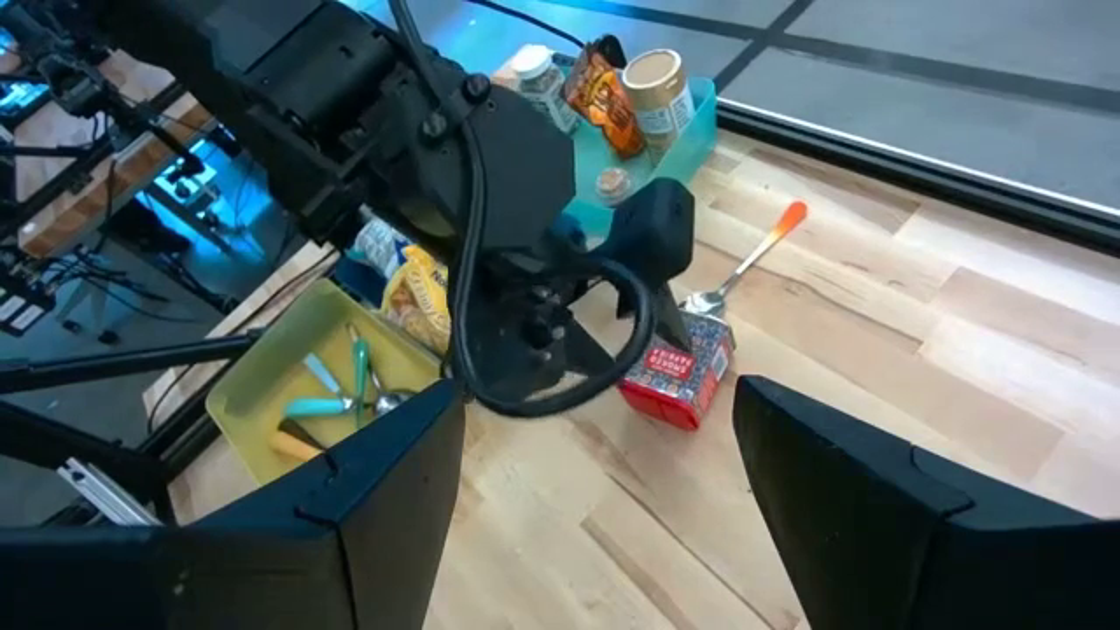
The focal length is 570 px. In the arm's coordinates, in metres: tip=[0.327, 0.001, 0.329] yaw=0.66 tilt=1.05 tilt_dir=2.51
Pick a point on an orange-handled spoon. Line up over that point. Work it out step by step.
Orange-handled spoon: pixel (751, 261)
Spot straight below the gripper: (809, 626)
Error right in the image: about 0.021 m (measured in the arm's xy plane; from this camera angle, the point appears left of the landing spot)
Error up in the image: about 0.293 m
Image right, in the arm's axes = (cos(yaw), sin(yaw)) = (cos(0.66), sin(0.66)) = (0.790, 0.613)
Image up, in the arm's axes = (-sin(yaw), cos(yaw)) = (-0.613, 0.790)
Move = error right * image right + error up * image up = 0.021 * (0.790, 0.613) + 0.293 * (-0.613, 0.790) = (-0.163, 0.244) m
Goal = tip + move = (0.327, 0.001) + (-0.163, 0.244) = (0.164, 0.245) m
Distance to move = sqrt((-0.163)^2 + 0.244^2) = 0.293 m
Lined up before moving (within 0.02 m)? 0.293 >= 0.02, so no
